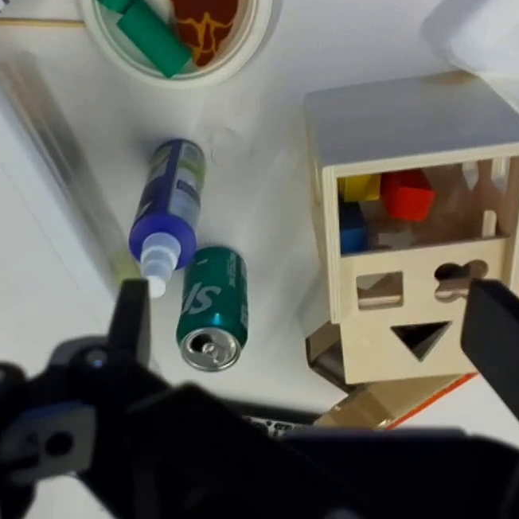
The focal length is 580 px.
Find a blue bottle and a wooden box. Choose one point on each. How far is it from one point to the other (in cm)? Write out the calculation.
Blue bottle: at (161, 241), depth ~ 41.9 cm
Wooden box: at (433, 123), depth ~ 41.8 cm
Gap across the image ~ 21.2 cm
Depth gap = 41.9 - 41.8 = 0.1 cm
Total distance = sqrt(gap across the image**2 + depth gap**2) = sqrt(21.2**2 + 0.1**2) = 21.2 cm
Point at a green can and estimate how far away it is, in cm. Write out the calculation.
Pixel: (213, 310)
Opposite edges: (181, 308), (247, 308)
Size in pixels = 247 - 181 = 66 px
Physical size ~ 6.1 cm
Depth = focal length * physical size / size in pixels = 580 * 6.1 / 66 = 53.6 cm
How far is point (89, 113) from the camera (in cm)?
53.6
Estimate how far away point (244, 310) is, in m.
0.54
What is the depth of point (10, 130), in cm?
40.3
